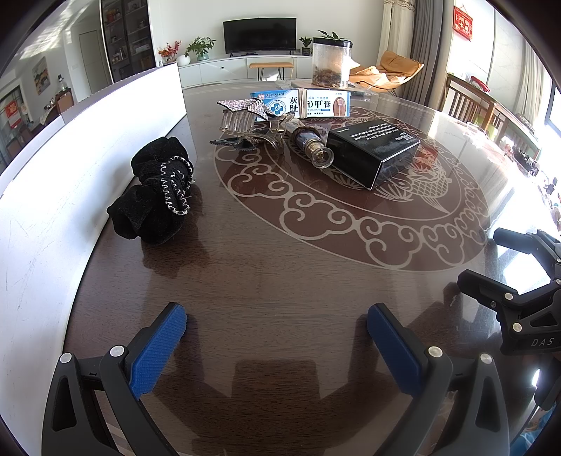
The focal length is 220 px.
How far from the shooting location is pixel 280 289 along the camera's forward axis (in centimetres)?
12.3

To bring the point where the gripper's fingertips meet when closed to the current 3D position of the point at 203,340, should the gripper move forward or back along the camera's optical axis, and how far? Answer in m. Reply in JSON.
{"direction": "back", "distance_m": 0.026}

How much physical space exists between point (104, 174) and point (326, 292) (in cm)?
20.7

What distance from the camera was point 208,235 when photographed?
5.75 inches

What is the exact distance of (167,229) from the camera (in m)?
0.123

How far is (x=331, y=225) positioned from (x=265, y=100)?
18.7 cm

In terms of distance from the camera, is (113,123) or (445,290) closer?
(445,290)

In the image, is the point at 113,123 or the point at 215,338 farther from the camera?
the point at 113,123

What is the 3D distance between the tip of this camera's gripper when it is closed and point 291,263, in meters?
0.025

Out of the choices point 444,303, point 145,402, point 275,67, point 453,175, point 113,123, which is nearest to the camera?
point 145,402

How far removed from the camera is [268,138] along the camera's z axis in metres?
0.184

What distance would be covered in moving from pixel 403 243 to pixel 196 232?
15.2cm

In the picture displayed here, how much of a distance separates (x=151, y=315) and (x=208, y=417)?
0.227 ft

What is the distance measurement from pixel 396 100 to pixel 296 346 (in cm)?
59.0

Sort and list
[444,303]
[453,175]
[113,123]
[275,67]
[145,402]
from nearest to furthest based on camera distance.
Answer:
[145,402] < [444,303] < [113,123] < [453,175] < [275,67]

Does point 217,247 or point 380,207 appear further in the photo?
point 380,207

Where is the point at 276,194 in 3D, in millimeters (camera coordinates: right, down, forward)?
(2, -39, 169)

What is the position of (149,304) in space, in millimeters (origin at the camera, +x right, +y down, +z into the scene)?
(-78, 38, 115)

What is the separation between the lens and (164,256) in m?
0.136

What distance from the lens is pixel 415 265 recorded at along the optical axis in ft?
0.426

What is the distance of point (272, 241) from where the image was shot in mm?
142

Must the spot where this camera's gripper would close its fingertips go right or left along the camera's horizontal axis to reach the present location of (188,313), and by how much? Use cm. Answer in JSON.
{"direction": "left", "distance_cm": 5.0}

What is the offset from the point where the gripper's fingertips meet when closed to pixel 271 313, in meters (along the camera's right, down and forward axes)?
(-0.002, 0.003, -0.016)

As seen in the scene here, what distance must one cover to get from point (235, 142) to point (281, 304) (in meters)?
0.150

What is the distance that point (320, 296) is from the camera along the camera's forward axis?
0.393ft

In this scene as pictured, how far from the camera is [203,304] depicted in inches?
4.60

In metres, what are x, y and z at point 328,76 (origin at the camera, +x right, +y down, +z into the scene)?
(0.113, -0.356, 0.350)
